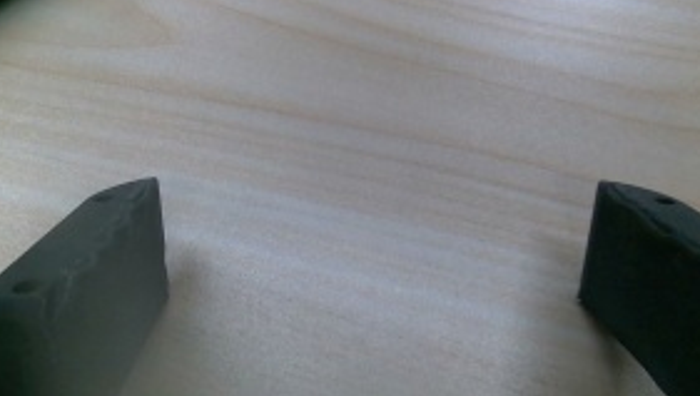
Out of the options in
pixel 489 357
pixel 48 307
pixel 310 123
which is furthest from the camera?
pixel 310 123

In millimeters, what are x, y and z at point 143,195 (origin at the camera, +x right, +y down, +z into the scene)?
(-30, 0, 77)

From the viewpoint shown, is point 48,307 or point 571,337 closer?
point 48,307

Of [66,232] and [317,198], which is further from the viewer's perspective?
[317,198]

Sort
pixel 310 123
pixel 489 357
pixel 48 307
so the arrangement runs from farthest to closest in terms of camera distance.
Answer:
pixel 310 123, pixel 489 357, pixel 48 307

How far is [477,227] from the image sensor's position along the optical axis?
0.113m

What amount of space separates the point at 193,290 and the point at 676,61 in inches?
4.98

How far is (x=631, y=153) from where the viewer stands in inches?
4.84

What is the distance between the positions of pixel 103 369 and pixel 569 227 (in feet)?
0.298

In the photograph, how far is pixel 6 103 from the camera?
0.397 feet

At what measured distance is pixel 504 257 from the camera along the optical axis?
0.111 meters

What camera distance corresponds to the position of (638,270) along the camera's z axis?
81 mm

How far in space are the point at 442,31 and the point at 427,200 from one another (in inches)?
1.90

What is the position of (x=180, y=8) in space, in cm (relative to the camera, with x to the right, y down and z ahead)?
(-4.4, -4.9, 13.6)

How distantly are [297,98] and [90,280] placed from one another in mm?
74

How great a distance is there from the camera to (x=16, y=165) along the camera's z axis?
114 mm

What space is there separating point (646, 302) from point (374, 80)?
7.5 cm

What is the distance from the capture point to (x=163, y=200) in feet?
0.365

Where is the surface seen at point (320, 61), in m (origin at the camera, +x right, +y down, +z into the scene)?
(-0.007, -0.034, 0.131)

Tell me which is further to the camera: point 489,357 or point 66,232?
point 489,357

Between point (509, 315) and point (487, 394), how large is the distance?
0.016 meters

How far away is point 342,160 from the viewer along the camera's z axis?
0.119m

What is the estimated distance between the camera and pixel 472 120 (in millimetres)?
125
